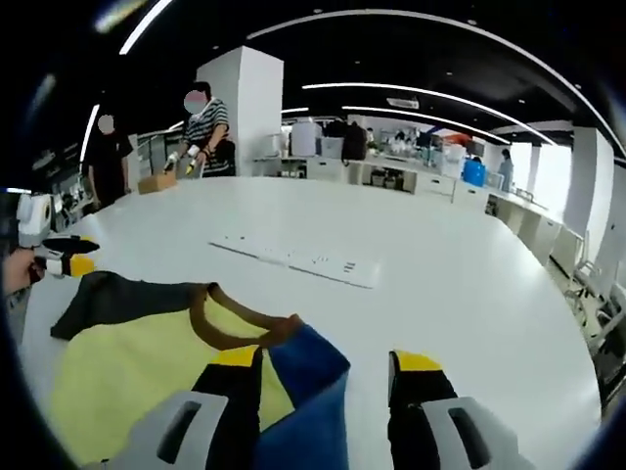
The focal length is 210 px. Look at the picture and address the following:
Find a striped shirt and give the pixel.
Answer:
[204,137]

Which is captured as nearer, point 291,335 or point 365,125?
point 291,335

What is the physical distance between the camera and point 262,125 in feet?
8.300

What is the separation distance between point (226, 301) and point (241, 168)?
8.823 feet

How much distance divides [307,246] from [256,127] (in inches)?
113.53

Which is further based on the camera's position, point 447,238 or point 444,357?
point 447,238

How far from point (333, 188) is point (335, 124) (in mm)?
1585

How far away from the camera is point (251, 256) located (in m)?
0.318

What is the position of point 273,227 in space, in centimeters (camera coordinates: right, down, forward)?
(-9.7, -5.2, 41.2)

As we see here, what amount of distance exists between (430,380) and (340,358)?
3.90 inches

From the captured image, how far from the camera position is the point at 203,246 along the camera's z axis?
1.129ft

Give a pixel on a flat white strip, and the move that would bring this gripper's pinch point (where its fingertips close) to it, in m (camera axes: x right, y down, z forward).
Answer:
(296,260), offset (-0.048, -0.044, 0.182)

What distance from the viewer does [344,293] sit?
0.251m

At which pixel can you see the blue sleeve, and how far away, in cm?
(303,391), 13.5 cm

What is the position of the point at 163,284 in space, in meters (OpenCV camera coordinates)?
(-0.232, 0.046, 0.239)

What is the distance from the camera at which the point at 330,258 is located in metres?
0.316

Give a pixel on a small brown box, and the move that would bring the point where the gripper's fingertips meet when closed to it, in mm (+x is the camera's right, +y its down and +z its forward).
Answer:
[155, 182], offset (-991, -473, 753)

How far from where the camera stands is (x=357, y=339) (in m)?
0.191

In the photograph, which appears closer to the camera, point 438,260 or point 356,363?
point 356,363

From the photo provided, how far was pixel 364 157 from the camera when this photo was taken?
2.040 metres

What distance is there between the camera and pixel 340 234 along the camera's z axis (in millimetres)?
391
